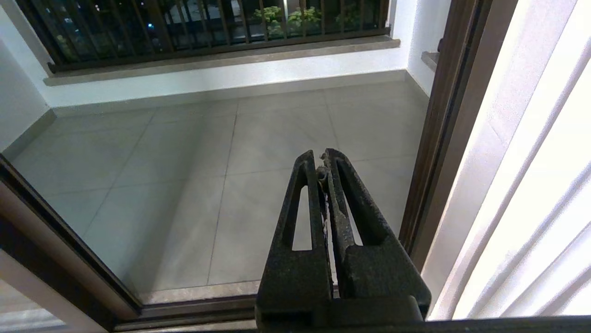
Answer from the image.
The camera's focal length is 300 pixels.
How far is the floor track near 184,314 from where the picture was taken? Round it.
Its depth is about 98 centimetres.
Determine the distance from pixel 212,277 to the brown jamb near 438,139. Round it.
My estimate is 89 centimetres.
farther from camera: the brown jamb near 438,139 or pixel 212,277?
Pixel 212,277, by depth.
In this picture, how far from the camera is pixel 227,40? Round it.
I'd estimate 209 centimetres.
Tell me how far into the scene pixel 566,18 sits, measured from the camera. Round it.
29 centimetres or so.
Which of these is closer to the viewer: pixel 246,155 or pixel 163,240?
Pixel 163,240 is the nearer one.
